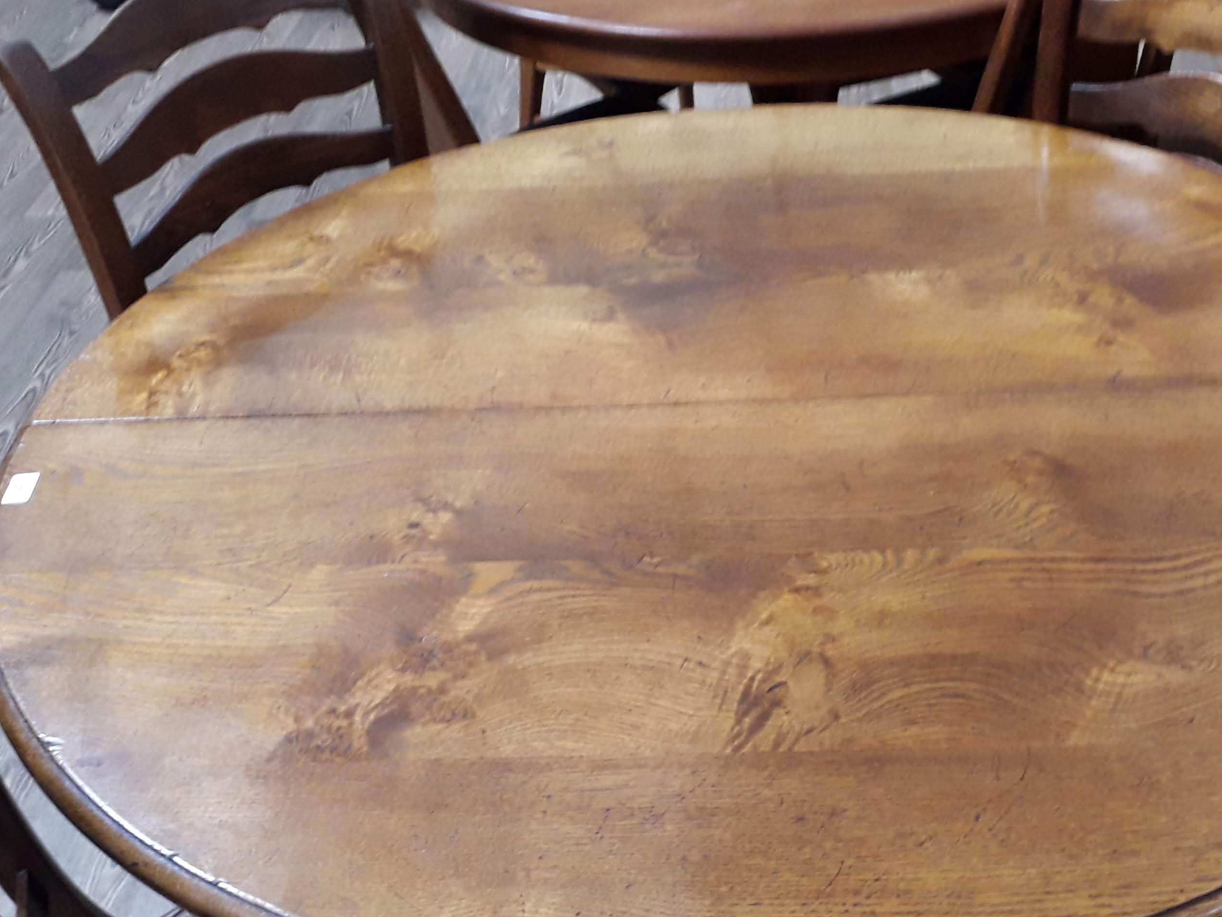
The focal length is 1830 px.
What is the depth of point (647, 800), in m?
1.210
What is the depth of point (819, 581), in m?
1.342
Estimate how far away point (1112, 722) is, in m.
1.231
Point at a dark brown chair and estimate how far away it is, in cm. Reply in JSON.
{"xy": [214, 105], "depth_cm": 187.9}
